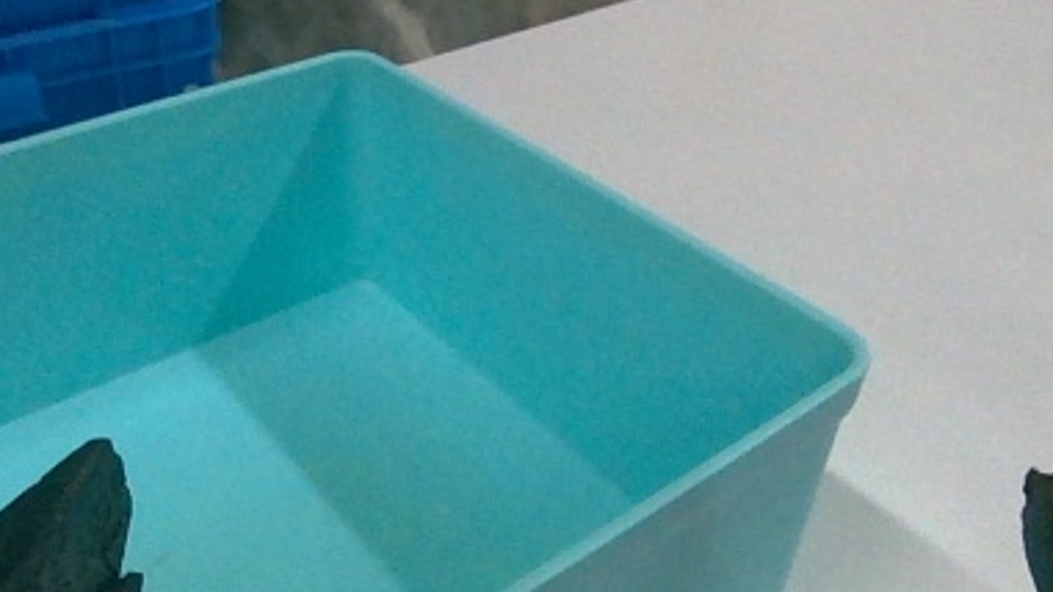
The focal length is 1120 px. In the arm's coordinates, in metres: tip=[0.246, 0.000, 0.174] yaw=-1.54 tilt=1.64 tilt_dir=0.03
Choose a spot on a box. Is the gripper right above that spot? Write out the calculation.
Box: at (473, 444)
Spot straight below the gripper: below the picture
Error right in the picture ≈ -0.012 m
Error up in the picture ≈ 0.221 m
Picture right, in the arm's axes = (cos(yaw), sin(yaw)) = (cos(-1.54), sin(-1.54)) = (0.031, -1.000)
Picture up, in the arm's axes = (-sin(yaw), cos(yaw)) = (1.000, 0.031)
Move = error right × picture right + error up × picture up = -0.012 × (0.031, -1.000) + 0.221 × (1.000, 0.031) = (0.221, 0.019) m
New position = tip + move = (0.246, 0.000) + (0.221, 0.019) = (0.467, 0.019) m
Distance to move = √(0.221² + 0.019²) = 0.222 m
Lined up (within 0.02 m)? 0.222 ≥ 0.02, so no
